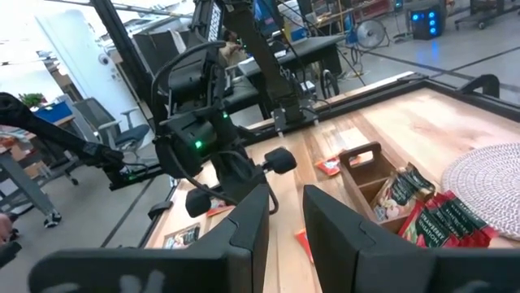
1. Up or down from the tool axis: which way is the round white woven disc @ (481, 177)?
down
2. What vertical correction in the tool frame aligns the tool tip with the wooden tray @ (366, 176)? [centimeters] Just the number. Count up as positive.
-14.4
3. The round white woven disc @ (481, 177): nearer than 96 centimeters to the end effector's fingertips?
Yes.
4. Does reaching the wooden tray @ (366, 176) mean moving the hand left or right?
right
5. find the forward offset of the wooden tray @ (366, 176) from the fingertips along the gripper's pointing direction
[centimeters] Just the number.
30.5
